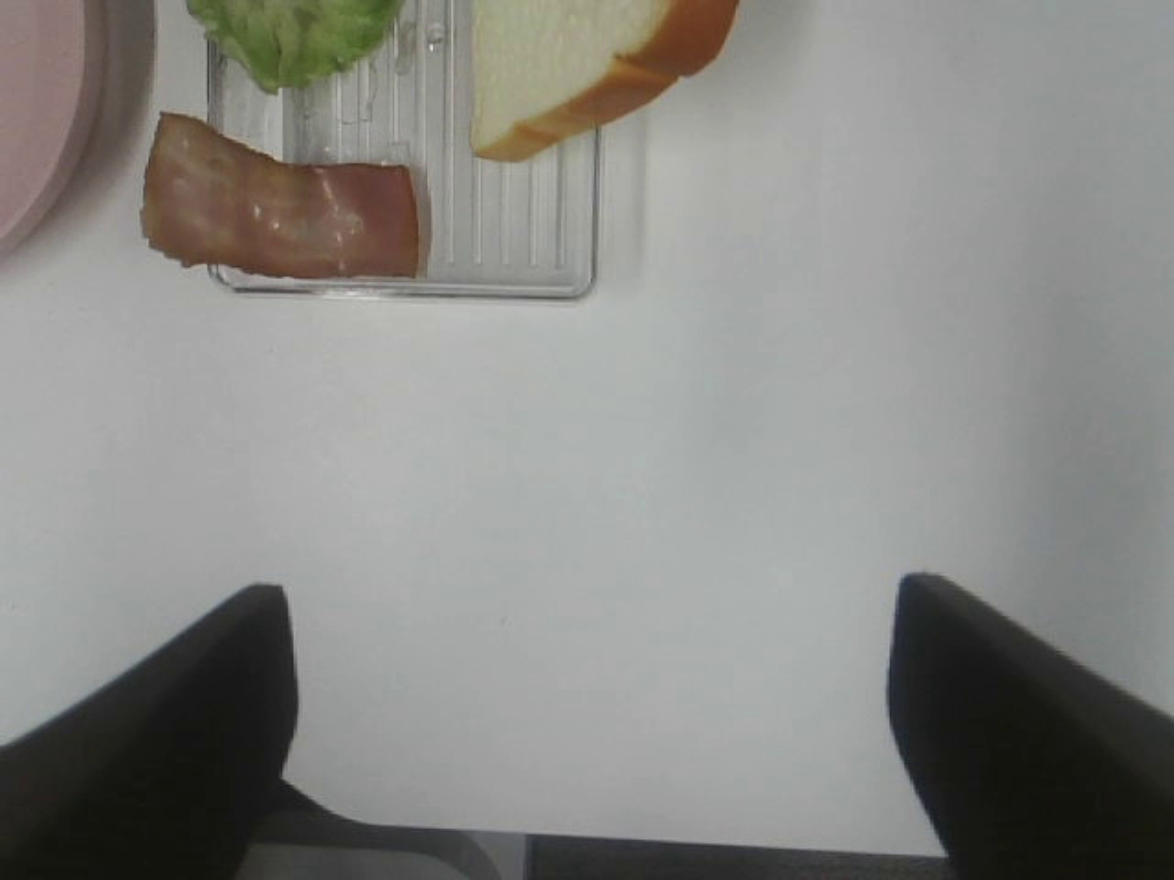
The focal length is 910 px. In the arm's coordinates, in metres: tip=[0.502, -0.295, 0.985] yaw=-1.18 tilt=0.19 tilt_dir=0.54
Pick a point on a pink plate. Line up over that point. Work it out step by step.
Pink plate: pixel (50, 37)
Where the gripper would land: (589, 373)
Gap right in the image ≈ -0.204 m
Gap up in the image ≈ 0.123 m
Image right, in the arm's axes = (cos(yaw), sin(yaw)) = (cos(-1.18), sin(-1.18)) = (0.381, -0.925)
Image up, in the arm's axes = (-sin(yaw), cos(yaw)) = (0.925, 0.381)
Move = gap right × image right + gap up × image up = -0.204 × (0.381, -0.925) + 0.123 × (0.925, 0.381) = (0.036, 0.236) m
Goal = tip + move = (0.502, -0.295) + (0.036, 0.236) = (0.538, -0.059) m
Distance to move = √(0.036² + 0.236²) = 0.239 m
Already lined up (within 0.02 m)? 0.239 ≥ 0.02, so no
